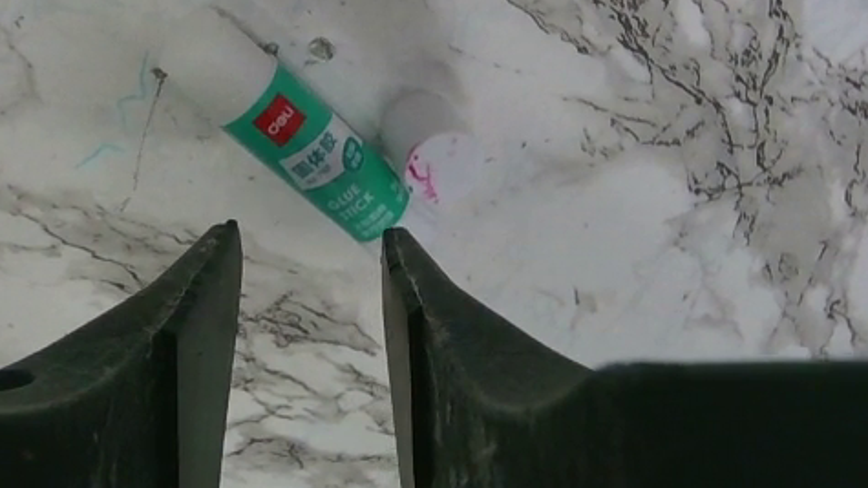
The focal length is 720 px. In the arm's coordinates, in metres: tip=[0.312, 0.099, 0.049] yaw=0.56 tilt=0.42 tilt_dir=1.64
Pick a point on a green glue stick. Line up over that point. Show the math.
Green glue stick: at (236, 83)
Spot straight below the gripper: (298, 200)
Gap right in the picture ≈ -0.011 m
Gap up in the picture ≈ 0.031 m
Picture right, in the arm's axes = (cos(yaw), sin(yaw)) = (cos(0.56), sin(0.56)) = (0.847, 0.531)
Picture up, in the arm's axes = (-sin(yaw), cos(yaw)) = (-0.531, 0.847)
Move = gap right * picture right + gap up * picture up = -0.011 * (0.847, 0.531) + 0.031 * (-0.531, 0.847) = (-0.026, 0.020) m
Goal = tip + move = (0.312, 0.099) + (-0.026, 0.020) = (0.286, 0.119) m
Length of the move = sqrt((-0.026)^2 + 0.020^2) = 0.033 m
Already lined up (within 0.02 m)? 0.033 >= 0.02, so no
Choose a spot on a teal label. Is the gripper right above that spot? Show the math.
Teal label: at (289, 128)
Spot straight below the gripper: (298, 200)
Gap right in the picture ≈ -0.001 m
Gap up in the picture ≈ 0.019 m
Picture right, in the arm's axes = (cos(yaw), sin(yaw)) = (cos(0.56), sin(0.56)) = (0.847, 0.531)
Picture up, in the arm's axes = (-sin(yaw), cos(yaw)) = (-0.531, 0.847)
Move = gap right * picture right + gap up * picture up = -0.001 * (0.847, 0.531) + 0.019 * (-0.531, 0.847) = (-0.011, 0.016) m
Goal = tip + move = (0.312, 0.099) + (-0.011, 0.016) = (0.301, 0.115) m
Length of the move = sqrt((-0.011)^2 + 0.016^2) = 0.019 m
Lined up (within 0.02 m)? 0.019 < 0.02, so yes
